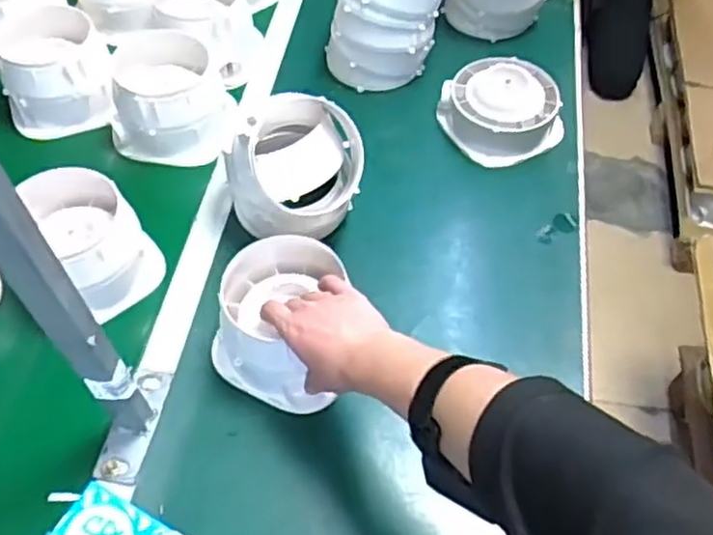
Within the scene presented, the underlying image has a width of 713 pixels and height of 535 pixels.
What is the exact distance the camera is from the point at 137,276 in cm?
73.1

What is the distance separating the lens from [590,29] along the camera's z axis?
197.7cm

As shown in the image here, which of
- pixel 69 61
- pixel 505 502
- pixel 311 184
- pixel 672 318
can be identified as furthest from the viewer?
pixel 672 318

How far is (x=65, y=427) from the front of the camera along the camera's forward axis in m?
0.706

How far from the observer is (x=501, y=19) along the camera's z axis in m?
0.936

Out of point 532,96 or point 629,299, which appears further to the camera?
point 629,299

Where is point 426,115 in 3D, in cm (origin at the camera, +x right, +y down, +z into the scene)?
(9.0, -19.4, 89.7)

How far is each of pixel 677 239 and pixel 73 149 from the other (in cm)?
133.2

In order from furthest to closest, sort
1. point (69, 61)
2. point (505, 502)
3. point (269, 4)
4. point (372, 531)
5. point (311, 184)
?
1. point (269, 4)
2. point (69, 61)
3. point (311, 184)
4. point (372, 531)
5. point (505, 502)

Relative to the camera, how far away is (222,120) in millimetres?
832

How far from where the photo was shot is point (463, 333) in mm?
745

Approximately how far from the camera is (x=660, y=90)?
6.102ft

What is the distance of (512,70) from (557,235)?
8.34 inches

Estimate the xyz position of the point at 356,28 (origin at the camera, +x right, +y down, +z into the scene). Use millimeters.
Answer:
(0, -290, 855)

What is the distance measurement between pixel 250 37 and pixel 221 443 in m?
0.552

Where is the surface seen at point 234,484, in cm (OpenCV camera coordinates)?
(-10.7, 19.1, 62.1)

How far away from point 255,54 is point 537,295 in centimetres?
49.3

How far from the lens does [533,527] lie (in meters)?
0.336

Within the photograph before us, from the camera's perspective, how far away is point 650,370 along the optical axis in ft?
4.666

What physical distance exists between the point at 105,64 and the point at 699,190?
4.175ft

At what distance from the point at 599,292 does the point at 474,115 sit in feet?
2.717

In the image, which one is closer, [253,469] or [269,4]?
[253,469]

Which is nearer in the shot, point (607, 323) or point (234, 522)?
point (234, 522)
